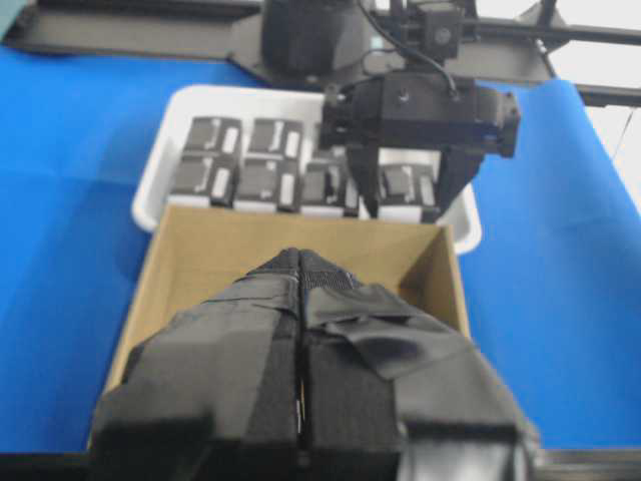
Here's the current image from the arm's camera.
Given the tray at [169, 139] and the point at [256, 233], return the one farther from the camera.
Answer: the tray at [169, 139]
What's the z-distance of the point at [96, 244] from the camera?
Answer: 53.9 cm
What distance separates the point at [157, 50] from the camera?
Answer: 80.1 cm
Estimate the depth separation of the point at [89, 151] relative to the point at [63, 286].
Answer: 13.4 cm
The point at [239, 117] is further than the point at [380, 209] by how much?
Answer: 17.2 cm
